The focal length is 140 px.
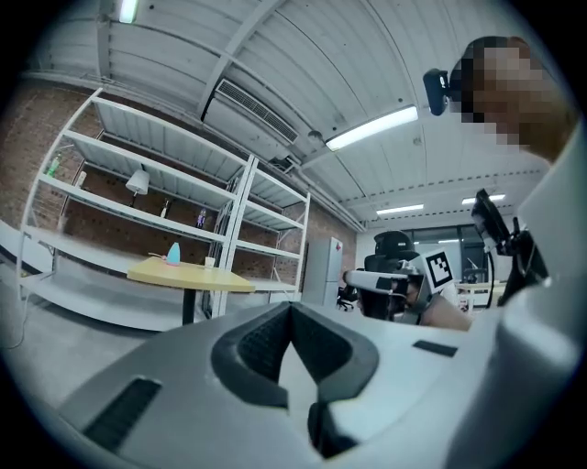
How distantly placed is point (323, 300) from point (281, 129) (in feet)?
9.032

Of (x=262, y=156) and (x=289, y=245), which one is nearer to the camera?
(x=262, y=156)

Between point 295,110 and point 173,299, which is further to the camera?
point 295,110

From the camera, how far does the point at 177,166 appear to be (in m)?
1.314

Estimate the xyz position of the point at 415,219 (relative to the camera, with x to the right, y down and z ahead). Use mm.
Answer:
(3878, -467, 3569)

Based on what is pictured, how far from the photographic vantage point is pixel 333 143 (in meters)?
1.583

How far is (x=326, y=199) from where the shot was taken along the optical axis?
10.103 feet

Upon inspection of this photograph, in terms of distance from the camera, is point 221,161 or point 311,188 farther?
point 311,188

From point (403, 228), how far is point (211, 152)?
5.133m

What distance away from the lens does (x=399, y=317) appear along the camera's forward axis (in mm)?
169

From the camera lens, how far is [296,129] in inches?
71.94

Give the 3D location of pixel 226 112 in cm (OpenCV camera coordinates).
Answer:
(-83.8, -153.1, 130.1)

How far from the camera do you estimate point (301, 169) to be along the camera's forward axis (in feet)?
7.585

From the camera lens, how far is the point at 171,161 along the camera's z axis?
49.54 inches

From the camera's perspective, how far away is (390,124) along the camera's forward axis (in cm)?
112.1

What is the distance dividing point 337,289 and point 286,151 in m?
2.669

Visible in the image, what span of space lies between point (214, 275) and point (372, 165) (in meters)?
2.880

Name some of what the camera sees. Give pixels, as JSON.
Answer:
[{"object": "table", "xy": [188, 272]}]
